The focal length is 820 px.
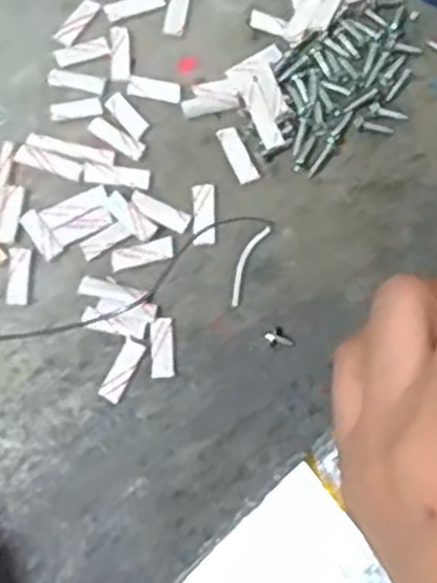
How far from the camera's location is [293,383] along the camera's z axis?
0.27 m

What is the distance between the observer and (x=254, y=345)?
27.2 centimetres

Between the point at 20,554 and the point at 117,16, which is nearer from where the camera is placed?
the point at 20,554

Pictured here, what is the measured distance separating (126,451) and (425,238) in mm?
120

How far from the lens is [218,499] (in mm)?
266

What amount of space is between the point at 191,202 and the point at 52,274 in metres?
0.05

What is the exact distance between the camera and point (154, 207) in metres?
0.28

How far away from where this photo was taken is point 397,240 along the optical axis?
27.4cm

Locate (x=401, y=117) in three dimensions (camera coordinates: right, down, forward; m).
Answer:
(0.065, -0.062, 0.281)

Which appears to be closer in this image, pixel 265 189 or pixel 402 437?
pixel 402 437

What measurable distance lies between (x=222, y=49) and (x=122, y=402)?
129mm

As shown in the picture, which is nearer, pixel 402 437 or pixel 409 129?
pixel 402 437

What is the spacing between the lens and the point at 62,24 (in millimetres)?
299

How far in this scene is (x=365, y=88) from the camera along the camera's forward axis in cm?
28.2

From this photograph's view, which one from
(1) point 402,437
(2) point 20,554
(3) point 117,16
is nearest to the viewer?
(1) point 402,437

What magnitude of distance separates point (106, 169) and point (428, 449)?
0.16 metres

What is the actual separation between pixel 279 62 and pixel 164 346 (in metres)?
0.11

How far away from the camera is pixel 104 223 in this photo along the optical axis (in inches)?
11.08

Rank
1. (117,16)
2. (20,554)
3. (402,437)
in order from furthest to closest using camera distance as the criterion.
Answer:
1. (117,16)
2. (20,554)
3. (402,437)

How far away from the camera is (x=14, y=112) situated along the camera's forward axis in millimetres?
294

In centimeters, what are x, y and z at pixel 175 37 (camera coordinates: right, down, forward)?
(-1.6, -9.3, 29.5)

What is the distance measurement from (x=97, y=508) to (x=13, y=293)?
75 millimetres

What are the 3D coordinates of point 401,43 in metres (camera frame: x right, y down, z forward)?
(0.066, -0.090, 0.284)
